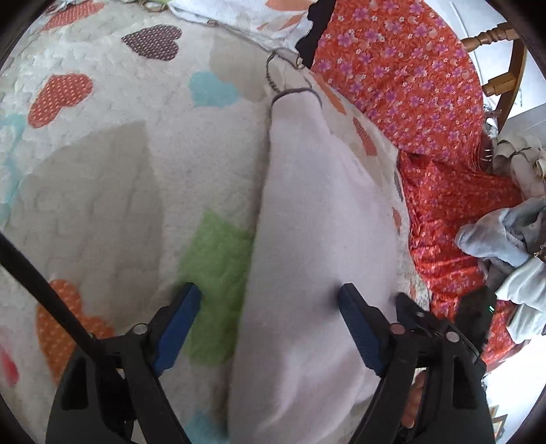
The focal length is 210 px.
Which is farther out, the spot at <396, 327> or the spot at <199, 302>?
the spot at <199, 302>
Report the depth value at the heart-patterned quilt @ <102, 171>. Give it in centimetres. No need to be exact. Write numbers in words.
nine centimetres
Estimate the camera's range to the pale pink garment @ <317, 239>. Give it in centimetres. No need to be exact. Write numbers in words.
thirteen centimetres
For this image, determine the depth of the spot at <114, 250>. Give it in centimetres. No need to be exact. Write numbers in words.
nine centimetres
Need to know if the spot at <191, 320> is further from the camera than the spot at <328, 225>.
no
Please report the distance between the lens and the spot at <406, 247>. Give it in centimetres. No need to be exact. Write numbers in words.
forty-one centimetres
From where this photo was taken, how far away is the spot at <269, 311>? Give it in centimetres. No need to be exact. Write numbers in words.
eleven centimetres
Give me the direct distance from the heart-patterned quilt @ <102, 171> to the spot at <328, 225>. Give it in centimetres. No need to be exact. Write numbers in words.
fifteen centimetres
